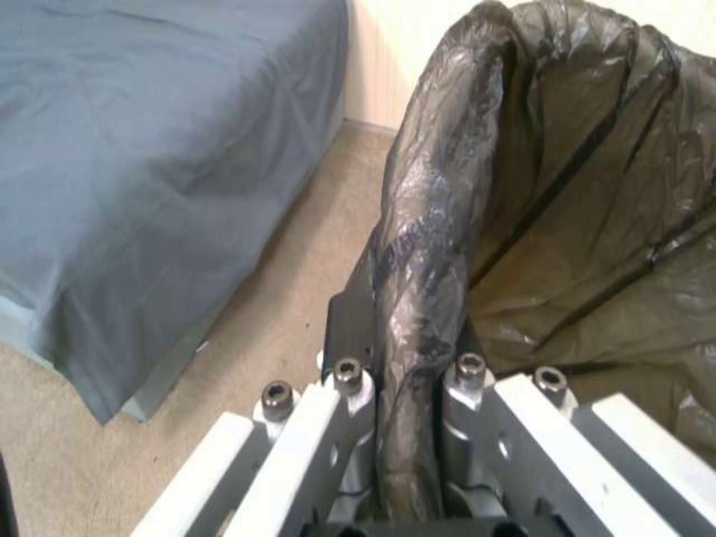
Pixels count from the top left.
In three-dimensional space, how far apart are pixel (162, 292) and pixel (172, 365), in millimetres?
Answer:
It comes to 182 mm.
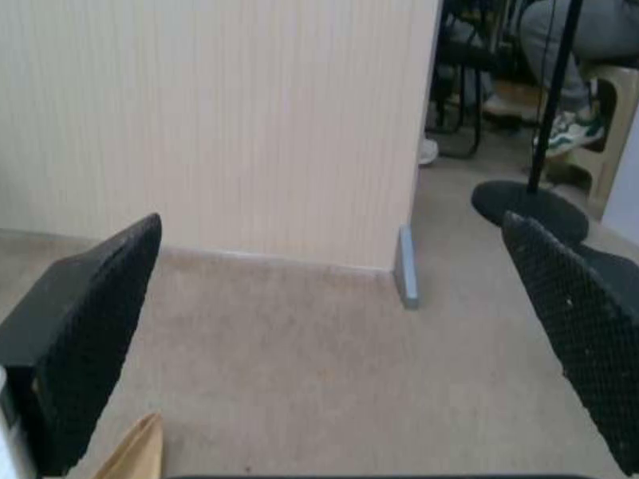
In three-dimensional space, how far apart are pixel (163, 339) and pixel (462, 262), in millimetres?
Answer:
It comes to 860 mm.
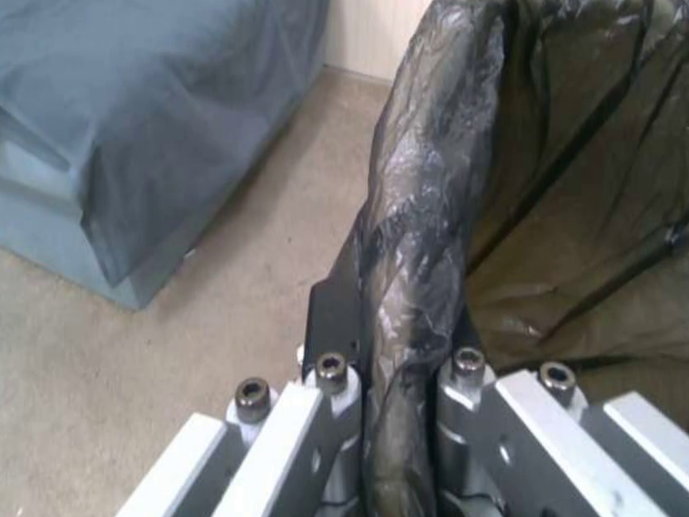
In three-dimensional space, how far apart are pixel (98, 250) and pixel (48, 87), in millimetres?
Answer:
It comes to 141 mm.
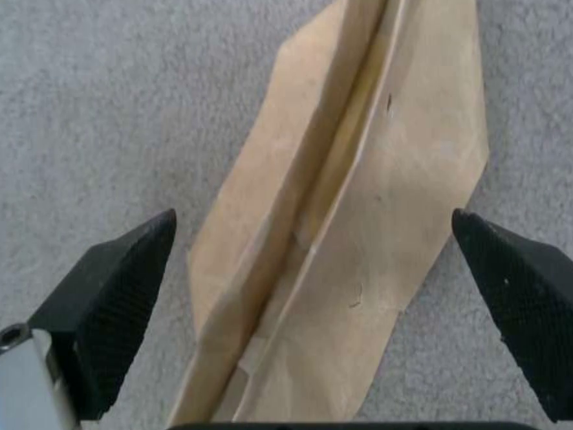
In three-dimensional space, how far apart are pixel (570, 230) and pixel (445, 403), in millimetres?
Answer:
It comes to 83 mm.
